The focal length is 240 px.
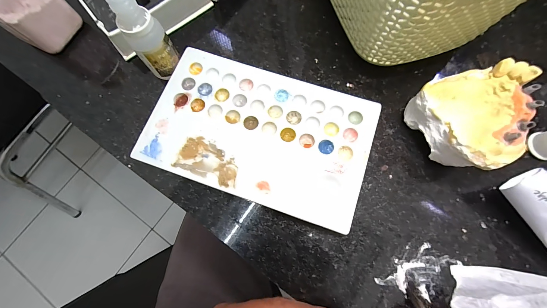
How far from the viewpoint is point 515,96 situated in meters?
0.140

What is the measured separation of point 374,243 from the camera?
156 mm

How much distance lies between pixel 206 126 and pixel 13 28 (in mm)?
150

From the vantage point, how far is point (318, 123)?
0.544ft

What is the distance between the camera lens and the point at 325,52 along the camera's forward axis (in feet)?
0.629

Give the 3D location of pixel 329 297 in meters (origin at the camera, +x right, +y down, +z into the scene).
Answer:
(0.035, 0.090, 0.148)

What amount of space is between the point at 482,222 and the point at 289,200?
0.129m

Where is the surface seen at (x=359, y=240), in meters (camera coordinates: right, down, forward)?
(0.057, 0.058, 0.156)

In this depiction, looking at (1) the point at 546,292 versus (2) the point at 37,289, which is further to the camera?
(2) the point at 37,289

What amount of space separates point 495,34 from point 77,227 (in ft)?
4.043

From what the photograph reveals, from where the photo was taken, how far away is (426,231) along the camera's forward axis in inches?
6.18

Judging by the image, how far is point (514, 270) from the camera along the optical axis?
151mm

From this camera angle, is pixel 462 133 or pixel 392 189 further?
pixel 392 189

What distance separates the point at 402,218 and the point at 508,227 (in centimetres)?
6.8

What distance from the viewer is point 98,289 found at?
44.9 centimetres

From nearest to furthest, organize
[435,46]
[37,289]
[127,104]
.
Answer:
[435,46] → [127,104] → [37,289]

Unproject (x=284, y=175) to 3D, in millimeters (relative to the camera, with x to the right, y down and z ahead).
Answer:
(7, 15, 157)

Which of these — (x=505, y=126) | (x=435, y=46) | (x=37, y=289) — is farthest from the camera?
(x=37, y=289)

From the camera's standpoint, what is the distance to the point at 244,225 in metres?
0.159

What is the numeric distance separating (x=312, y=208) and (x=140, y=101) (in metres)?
0.153

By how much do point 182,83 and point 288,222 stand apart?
0.415 ft

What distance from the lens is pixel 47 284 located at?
828mm

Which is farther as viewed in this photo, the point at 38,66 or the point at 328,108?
the point at 38,66
